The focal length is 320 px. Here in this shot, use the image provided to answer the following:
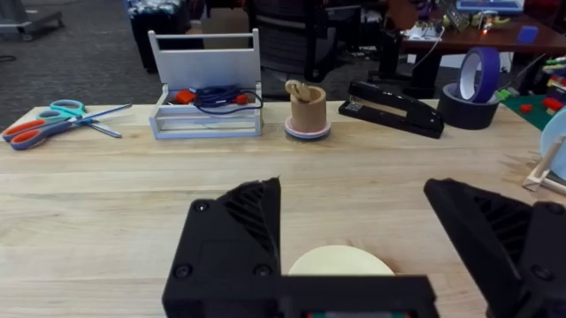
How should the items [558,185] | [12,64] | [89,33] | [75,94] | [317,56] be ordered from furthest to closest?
[89,33]
[12,64]
[75,94]
[317,56]
[558,185]

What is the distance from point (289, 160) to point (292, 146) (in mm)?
40

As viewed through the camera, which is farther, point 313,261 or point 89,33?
point 89,33

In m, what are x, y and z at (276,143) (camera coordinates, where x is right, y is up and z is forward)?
(-0.007, 0.031, 0.538)

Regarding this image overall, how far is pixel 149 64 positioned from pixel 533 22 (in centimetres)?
304.2

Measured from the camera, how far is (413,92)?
1.642 metres

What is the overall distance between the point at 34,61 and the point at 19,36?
1220mm

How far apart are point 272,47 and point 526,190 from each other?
1745 mm

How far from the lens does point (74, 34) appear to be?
14.453 feet

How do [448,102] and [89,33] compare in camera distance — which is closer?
[448,102]

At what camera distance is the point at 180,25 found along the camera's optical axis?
306.3 centimetres

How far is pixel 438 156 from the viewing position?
50.0 cm

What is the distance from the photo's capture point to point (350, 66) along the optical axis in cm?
318.1

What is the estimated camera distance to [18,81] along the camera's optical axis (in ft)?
10.238

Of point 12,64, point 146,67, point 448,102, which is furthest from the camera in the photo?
point 12,64

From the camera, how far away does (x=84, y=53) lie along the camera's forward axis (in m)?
3.740

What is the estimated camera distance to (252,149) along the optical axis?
525 mm

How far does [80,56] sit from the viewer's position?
365.6 cm

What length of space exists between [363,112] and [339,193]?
0.220 meters

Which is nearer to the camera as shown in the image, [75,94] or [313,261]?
[313,261]

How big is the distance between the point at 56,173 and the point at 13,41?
201.69 inches

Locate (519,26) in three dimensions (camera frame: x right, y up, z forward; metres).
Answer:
(1.128, 0.643, 1.518)

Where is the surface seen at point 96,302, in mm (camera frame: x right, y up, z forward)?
(-180, -138, 315)
